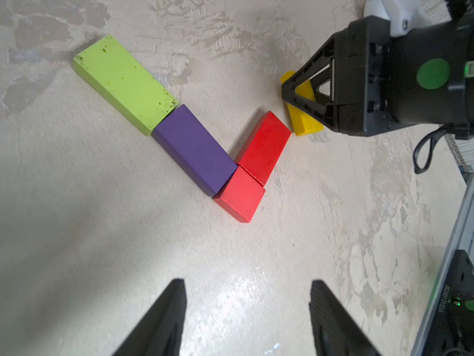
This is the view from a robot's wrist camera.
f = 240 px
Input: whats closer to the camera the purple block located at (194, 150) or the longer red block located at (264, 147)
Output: the purple block
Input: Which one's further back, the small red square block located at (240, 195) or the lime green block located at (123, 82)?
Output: the small red square block
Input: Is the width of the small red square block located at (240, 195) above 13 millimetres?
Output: yes
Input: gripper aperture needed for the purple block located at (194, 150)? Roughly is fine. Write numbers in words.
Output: thirty-one millimetres
